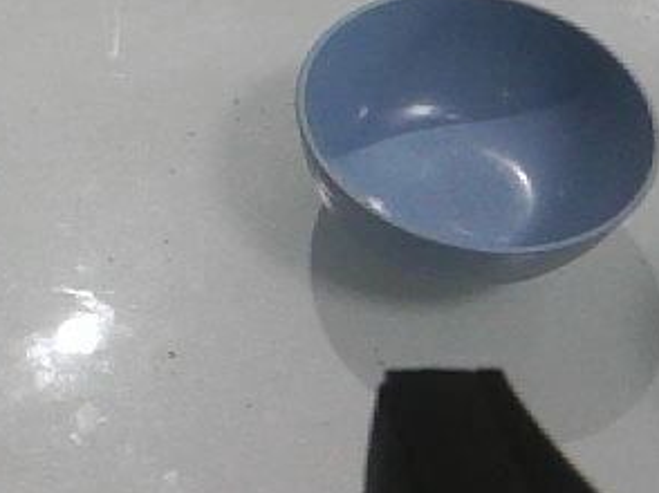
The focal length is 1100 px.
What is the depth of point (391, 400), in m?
0.106
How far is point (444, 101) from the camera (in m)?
0.477
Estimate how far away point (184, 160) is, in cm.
47.2
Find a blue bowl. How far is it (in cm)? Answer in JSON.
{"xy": [478, 135], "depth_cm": 47.3}
